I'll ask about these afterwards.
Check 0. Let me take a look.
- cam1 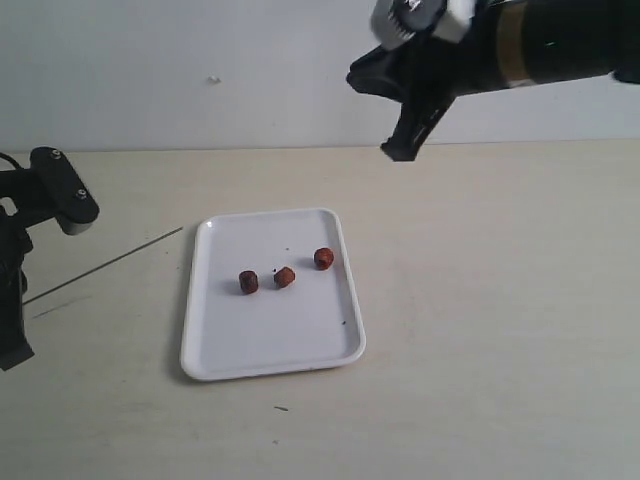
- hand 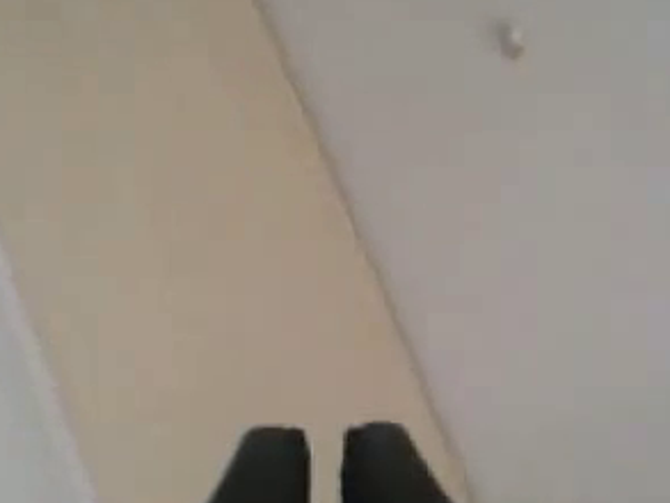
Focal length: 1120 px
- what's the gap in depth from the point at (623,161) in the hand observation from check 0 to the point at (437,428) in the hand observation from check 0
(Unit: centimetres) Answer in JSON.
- {"estimate_cm": 8.4}
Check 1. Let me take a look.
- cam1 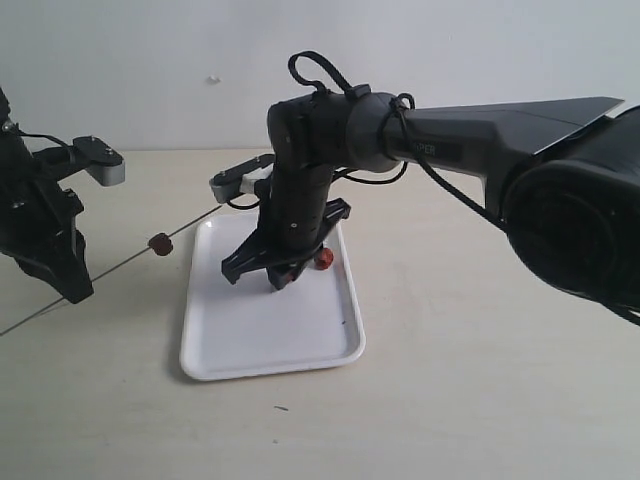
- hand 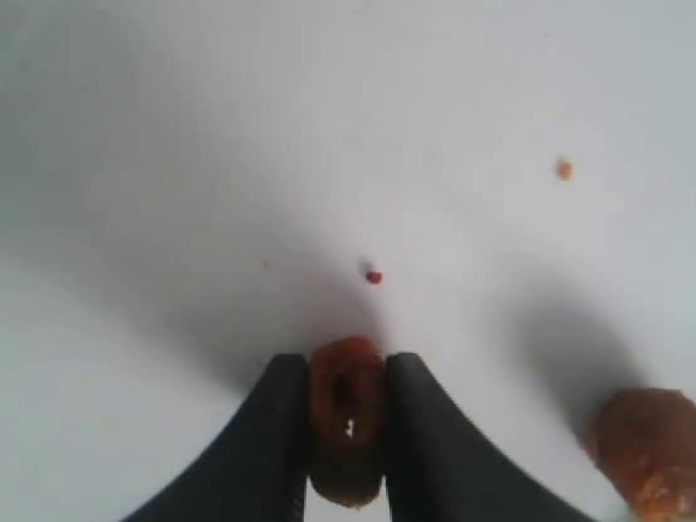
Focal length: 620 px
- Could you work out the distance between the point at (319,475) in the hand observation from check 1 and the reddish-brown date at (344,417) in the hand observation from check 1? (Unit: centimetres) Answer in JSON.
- {"estimate_cm": 1.1}
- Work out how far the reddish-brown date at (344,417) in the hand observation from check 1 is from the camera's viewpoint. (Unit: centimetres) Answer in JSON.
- {"estimate_cm": 10.7}
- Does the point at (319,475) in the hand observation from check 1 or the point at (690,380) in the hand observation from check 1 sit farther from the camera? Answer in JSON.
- {"estimate": "point at (690,380) in the hand observation from check 1"}
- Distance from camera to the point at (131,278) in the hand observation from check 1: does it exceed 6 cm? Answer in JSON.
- {"estimate": true}
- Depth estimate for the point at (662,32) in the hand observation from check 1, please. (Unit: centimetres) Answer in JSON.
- {"estimate_cm": 11.9}
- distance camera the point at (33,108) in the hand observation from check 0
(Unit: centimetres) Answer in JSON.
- {"estimate_cm": 48.1}
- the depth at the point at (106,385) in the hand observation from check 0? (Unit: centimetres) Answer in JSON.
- {"estimate_cm": 42.7}
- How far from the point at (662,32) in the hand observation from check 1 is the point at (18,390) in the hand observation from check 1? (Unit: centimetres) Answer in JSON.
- {"estimate_cm": 14.8}
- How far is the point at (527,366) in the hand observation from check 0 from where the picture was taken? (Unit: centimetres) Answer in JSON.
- {"estimate_cm": 48.2}
